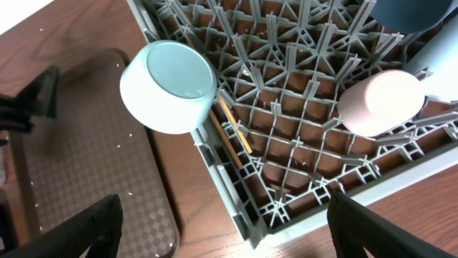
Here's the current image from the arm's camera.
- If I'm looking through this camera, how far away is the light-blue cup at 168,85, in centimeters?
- I'd say 24.9 cm.
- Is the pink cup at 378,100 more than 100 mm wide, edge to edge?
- no
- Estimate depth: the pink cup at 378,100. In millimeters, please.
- 246 mm or so.
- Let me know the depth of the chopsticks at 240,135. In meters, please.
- It's roughly 0.360 m from the lens.
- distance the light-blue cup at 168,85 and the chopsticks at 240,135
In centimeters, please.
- About 15.0 cm, straight-line.
